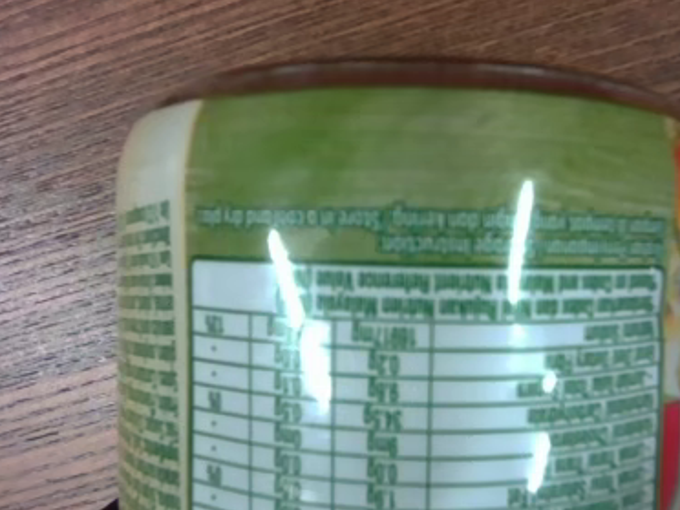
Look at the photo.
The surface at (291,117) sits 0.054 m from the camera.
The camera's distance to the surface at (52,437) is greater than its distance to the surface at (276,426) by 0.070 m.
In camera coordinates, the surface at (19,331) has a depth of 0.125 m.
